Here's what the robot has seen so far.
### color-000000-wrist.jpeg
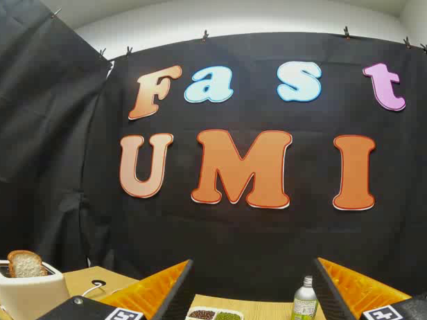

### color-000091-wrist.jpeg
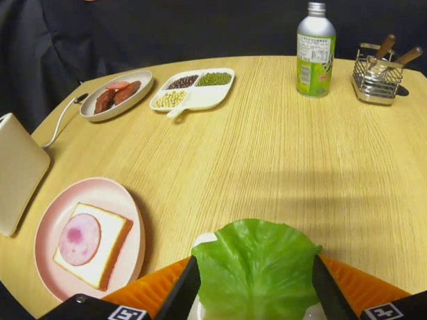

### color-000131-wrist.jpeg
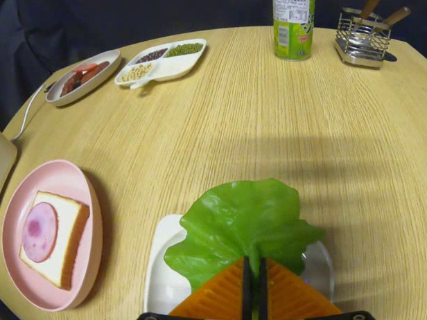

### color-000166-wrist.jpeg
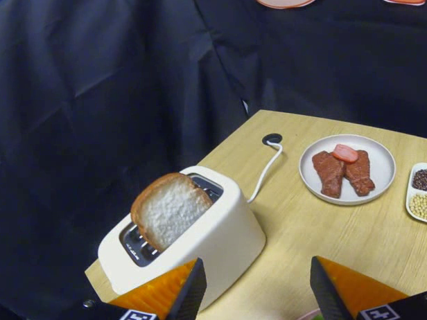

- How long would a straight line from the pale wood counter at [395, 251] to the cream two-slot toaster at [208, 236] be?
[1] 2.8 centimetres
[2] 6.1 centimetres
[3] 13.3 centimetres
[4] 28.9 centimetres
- 4
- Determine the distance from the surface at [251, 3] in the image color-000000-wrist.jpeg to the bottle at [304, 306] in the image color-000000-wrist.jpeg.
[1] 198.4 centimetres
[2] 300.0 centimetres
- 1
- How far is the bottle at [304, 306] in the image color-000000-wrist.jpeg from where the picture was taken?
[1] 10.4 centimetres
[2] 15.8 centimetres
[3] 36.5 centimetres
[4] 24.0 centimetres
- 3
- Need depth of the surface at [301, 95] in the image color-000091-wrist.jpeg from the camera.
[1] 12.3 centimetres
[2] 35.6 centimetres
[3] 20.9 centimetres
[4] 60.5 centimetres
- 2
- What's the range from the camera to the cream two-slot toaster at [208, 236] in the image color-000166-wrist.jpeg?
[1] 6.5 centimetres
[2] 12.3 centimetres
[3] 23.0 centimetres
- 3
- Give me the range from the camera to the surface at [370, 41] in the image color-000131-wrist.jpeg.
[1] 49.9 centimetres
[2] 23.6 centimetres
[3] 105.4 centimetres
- 2
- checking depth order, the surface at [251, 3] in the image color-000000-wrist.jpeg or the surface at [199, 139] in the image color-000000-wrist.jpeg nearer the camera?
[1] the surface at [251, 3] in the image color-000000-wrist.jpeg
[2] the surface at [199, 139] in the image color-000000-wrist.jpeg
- 2
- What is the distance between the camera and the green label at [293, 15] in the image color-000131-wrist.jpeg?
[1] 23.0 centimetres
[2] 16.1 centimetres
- 1
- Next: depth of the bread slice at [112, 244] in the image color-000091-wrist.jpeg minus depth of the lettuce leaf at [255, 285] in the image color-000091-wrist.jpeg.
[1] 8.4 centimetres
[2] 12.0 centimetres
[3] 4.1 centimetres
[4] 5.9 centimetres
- 1
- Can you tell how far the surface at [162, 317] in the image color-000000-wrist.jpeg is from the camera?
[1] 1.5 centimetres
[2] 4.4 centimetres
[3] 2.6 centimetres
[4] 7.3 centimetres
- 4
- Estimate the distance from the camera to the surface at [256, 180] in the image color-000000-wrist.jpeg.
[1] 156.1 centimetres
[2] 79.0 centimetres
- 2
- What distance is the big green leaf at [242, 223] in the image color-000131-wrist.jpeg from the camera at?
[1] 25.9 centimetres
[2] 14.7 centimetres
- 2
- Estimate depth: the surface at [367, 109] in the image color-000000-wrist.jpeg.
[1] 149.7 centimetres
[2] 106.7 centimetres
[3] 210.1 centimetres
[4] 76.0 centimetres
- 4
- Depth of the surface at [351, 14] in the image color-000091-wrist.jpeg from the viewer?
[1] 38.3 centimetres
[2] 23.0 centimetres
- 1
